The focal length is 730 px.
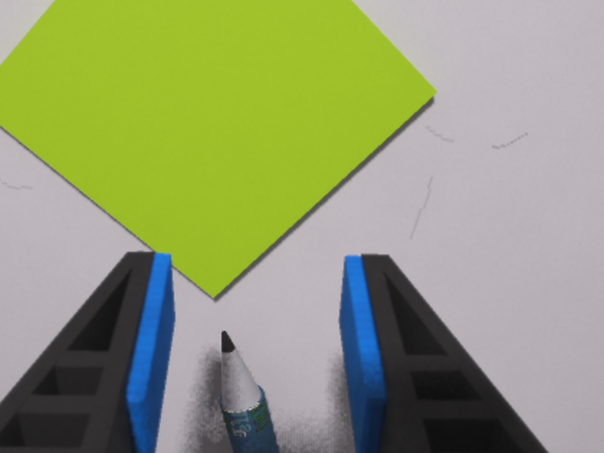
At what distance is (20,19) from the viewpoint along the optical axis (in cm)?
15.0

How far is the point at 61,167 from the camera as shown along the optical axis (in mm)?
160

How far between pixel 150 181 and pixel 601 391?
0.135 meters

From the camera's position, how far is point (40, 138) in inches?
6.18

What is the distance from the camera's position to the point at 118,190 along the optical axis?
0.164 metres

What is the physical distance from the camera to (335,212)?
176 mm

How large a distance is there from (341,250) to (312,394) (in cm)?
4.4

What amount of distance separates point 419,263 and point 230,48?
7.1cm

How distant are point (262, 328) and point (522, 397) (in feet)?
0.245

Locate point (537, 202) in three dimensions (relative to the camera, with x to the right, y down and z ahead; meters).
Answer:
(0.056, -0.006, 0.179)

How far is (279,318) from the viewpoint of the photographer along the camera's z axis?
0.613ft

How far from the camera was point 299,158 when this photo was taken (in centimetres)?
16.4

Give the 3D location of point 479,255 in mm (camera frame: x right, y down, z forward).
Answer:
(44, 7, 184)

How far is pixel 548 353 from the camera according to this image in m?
0.199

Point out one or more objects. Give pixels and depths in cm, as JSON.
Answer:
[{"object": "tile", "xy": [203, 78], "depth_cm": 15.5}]
